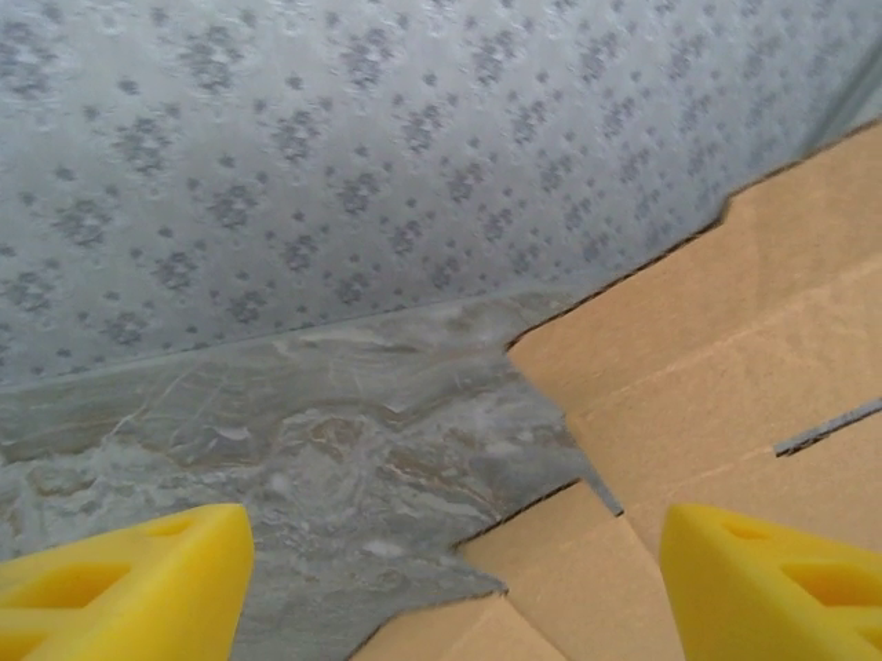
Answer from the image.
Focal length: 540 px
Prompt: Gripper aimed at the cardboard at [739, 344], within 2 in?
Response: Nope.

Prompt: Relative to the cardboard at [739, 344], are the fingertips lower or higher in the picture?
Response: Lower.

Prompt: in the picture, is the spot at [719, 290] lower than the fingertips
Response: Nope.

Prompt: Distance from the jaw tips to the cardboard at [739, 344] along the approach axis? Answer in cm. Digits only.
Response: 5.9

